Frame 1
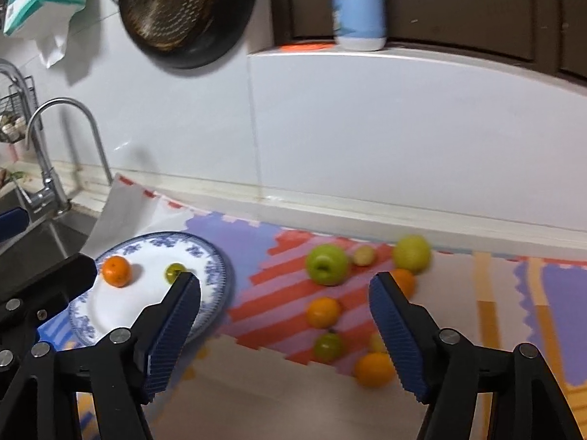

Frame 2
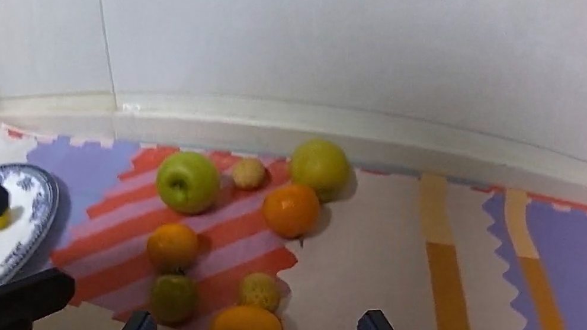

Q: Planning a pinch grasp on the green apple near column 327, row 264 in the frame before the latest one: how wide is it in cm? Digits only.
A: 5.2
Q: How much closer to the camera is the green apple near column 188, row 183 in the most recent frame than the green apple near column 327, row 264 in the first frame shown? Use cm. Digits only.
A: 5.5
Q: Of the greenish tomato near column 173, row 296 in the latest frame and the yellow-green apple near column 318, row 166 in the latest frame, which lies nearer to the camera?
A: greenish tomato
